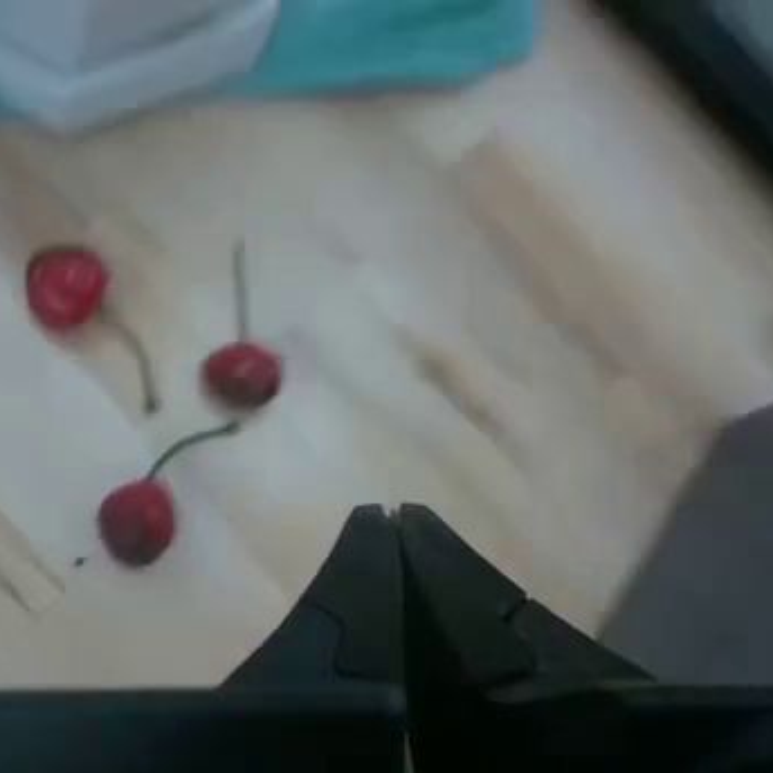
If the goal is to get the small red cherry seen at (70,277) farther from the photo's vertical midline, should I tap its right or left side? right
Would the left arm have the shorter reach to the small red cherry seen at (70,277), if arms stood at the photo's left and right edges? yes
